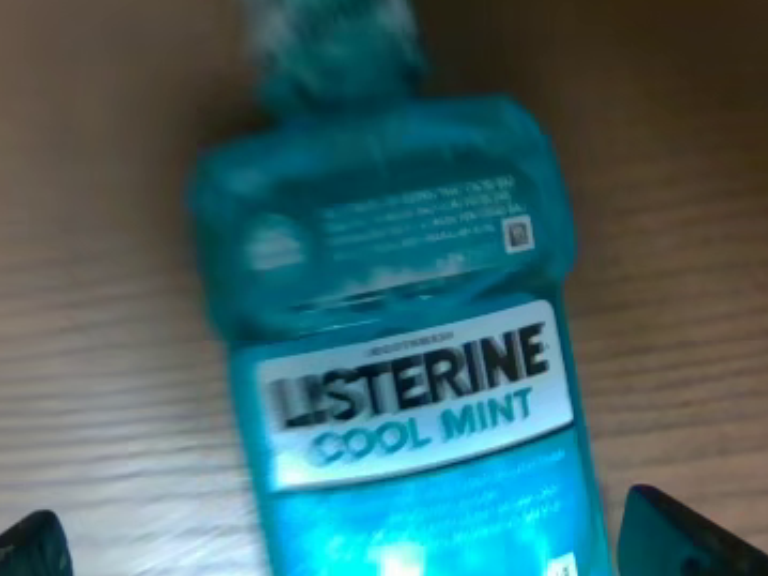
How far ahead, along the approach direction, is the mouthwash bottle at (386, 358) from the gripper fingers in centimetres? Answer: 4.2 centimetres
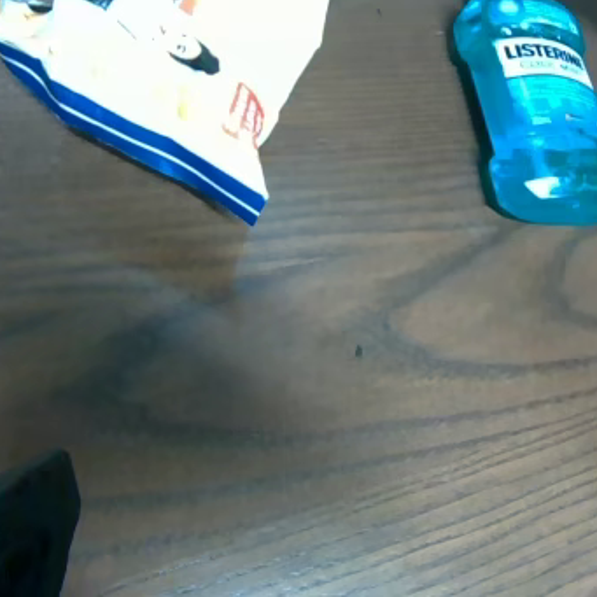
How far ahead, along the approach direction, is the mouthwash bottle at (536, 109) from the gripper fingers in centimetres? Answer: 21.0 centimetres
